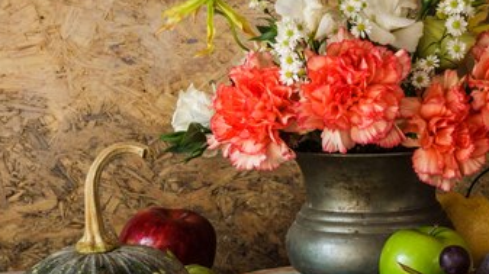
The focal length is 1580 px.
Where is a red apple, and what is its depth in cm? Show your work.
Pixel: (173, 234)
Endpoints: (126, 222), (216, 245)
Size in the image = sqrt((216 - 126)**2 + (245 - 222)**2) = 93 px
Real size ~ 8.8 cm
Distance from the camera = focal length * real size / size in the image = 1580 * 8.8 / 93 = 149.5 cm
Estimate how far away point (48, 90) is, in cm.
163.8
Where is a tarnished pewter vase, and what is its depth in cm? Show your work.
Pixel: (356, 210)
Endpoints: (288, 251), (415, 174)
Size in the image = sqrt((415 - 288)**2 + (251 - 174)**2) = 149 px
Real size ~ 12.0 cm
Distance from the camera = focal length * real size / size in the image = 1580 * 12.0 / 149 = 127.2 cm
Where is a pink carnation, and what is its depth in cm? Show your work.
Pixel: (253, 115)
Endpoints: (250, 168), (256, 52)
Size in the image = sqrt((256 - 250)**2 + (168 - 52)**2) = 116 px
Real size ~ 8.8 cm
Distance from the camera = focal length * real size / size in the image = 1580 * 8.8 / 116 = 119.9 cm
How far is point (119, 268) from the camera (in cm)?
120.3
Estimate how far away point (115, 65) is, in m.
1.64
